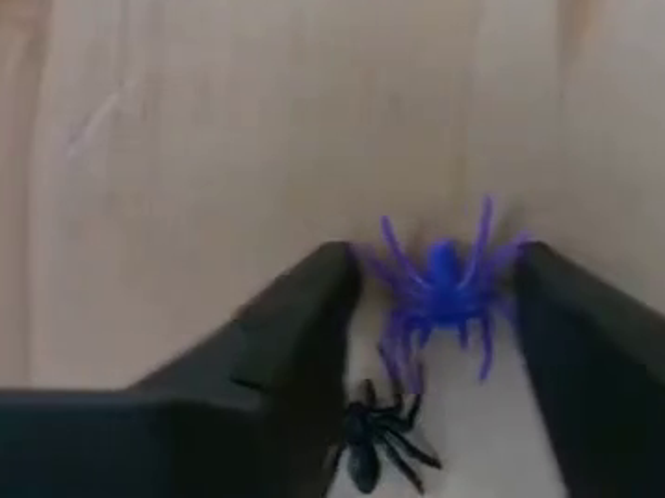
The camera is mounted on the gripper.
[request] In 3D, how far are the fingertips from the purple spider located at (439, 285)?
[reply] 0.5in
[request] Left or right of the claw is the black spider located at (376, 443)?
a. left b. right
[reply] a
